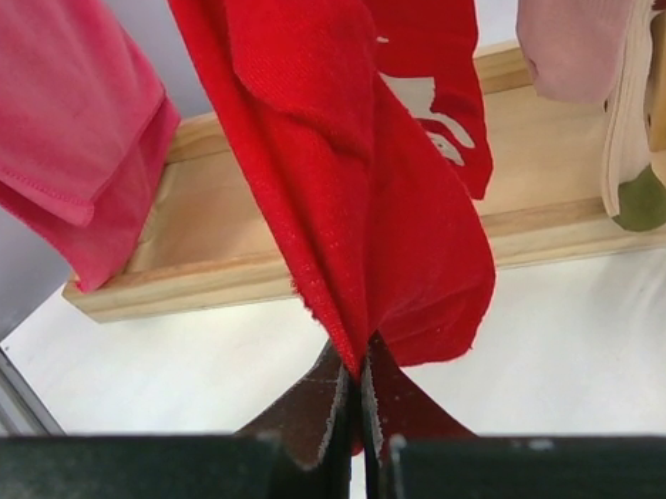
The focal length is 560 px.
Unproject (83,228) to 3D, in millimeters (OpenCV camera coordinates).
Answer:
(-217, -18, 494)

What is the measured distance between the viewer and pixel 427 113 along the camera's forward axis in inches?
11.30

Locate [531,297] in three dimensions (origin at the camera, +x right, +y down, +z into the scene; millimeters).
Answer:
(152, 37, 416)

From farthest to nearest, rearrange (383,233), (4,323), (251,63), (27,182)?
1. (4,323)
2. (27,182)
3. (383,233)
4. (251,63)

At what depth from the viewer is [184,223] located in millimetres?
612

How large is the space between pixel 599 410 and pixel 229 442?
37.4 centimetres

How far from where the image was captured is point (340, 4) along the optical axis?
109 mm

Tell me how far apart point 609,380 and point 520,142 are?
24.4 cm

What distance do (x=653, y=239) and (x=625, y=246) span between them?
2.0cm

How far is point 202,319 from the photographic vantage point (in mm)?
523

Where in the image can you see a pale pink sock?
(577,4)

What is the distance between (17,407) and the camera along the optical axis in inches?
21.08

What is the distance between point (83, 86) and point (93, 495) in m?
0.566

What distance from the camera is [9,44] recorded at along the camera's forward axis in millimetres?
450

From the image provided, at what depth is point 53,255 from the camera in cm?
68.2

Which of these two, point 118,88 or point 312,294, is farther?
point 118,88

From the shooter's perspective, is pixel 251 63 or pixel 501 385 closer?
pixel 251 63

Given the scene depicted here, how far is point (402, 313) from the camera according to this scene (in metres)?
0.146
